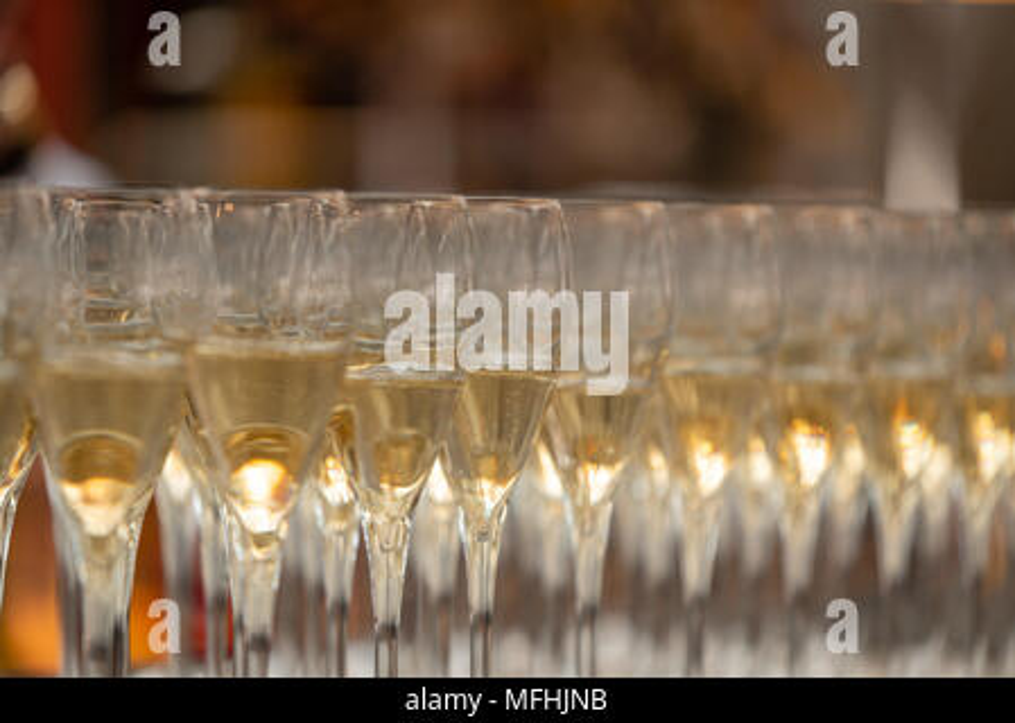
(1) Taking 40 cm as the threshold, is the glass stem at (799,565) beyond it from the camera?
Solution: yep
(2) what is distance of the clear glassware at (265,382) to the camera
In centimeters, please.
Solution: 82.0 cm
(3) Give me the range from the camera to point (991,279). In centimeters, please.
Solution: 102.5 cm
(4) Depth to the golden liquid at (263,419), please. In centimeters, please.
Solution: 82.1 cm
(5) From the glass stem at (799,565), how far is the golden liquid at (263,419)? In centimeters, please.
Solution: 30.4 cm
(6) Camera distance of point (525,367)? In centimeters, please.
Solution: 85.5 cm
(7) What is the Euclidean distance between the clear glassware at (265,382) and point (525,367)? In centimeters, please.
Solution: 9.6 cm
